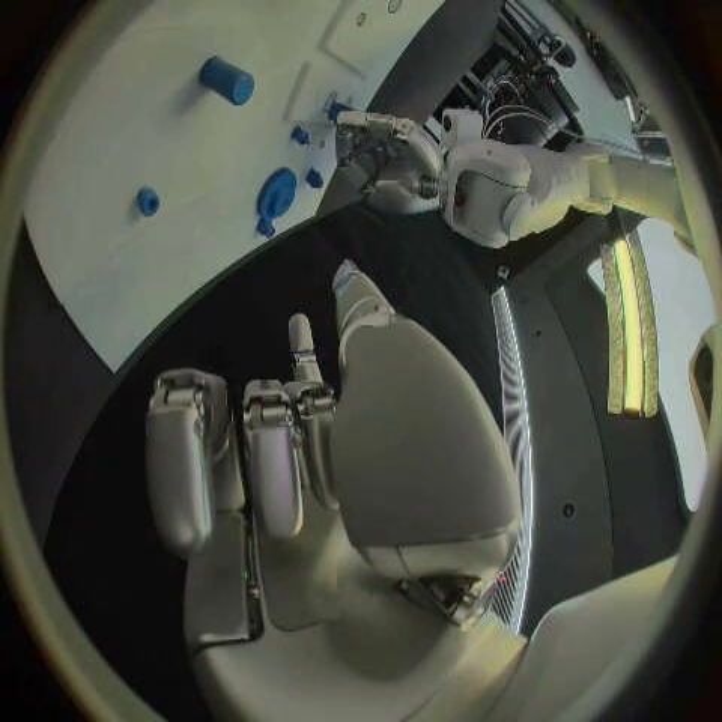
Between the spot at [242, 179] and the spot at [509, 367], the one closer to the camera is the spot at [242, 179].
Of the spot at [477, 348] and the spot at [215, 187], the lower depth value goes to the spot at [215, 187].
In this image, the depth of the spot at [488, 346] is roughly 163 cm.
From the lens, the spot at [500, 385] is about 156 cm away.
